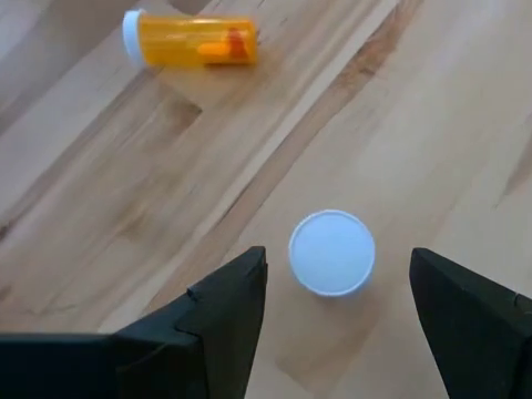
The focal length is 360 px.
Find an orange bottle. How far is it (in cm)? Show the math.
Pixel: (187, 40)
Edge pixels: (122, 36), (257, 43)
Span in pixels = √((257 - 122)² + (43 - 36)²) = 135 px
Actual span ≈ 6.5 cm
Depth = focal length × actual span / span in pixels = 360 × 6.5 / 135 = 17.3 cm
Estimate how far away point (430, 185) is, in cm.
18.0
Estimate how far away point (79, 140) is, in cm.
18.8
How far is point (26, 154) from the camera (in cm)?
18.6
